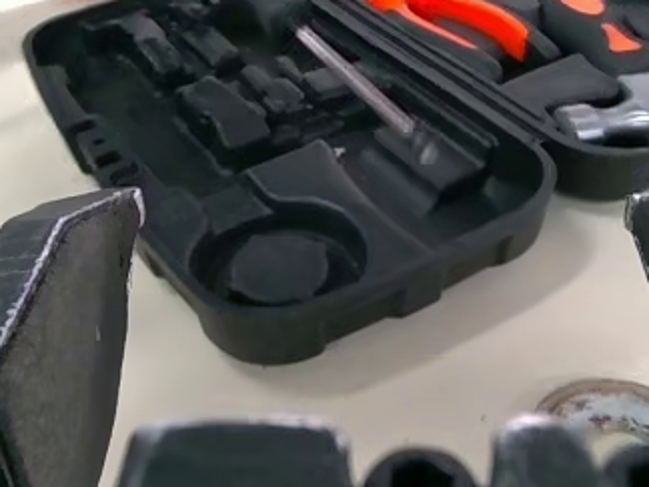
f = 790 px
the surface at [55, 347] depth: 71 mm
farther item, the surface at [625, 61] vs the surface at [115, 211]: The surface at [625, 61]
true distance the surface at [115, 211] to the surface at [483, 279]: 207 mm
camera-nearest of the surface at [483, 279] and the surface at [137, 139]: The surface at [483, 279]
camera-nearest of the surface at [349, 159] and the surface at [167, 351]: The surface at [167, 351]
